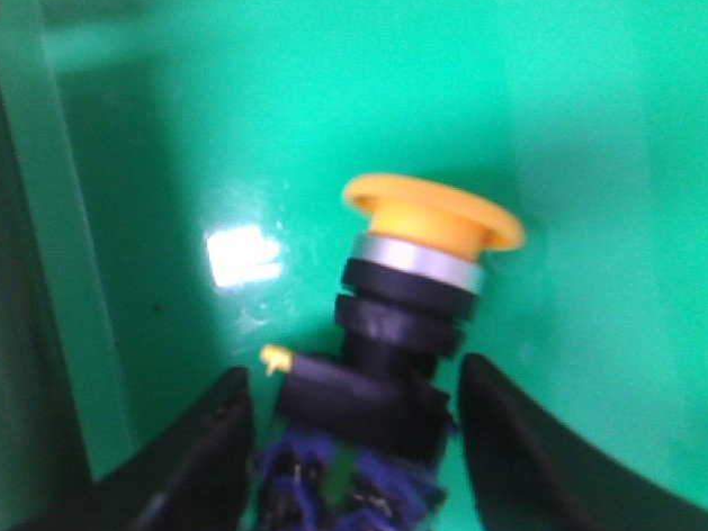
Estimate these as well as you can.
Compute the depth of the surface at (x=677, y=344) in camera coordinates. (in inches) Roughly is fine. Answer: 6 inches, roughly.
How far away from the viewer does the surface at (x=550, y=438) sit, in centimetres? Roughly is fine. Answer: Maybe 8 centimetres.
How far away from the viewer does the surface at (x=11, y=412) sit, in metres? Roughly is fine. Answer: About 0.08 metres from the camera.
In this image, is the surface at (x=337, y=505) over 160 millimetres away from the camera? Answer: no
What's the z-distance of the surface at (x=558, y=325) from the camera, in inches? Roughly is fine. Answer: Close to 6 inches.
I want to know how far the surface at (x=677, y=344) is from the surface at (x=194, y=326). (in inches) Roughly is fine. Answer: 5 inches
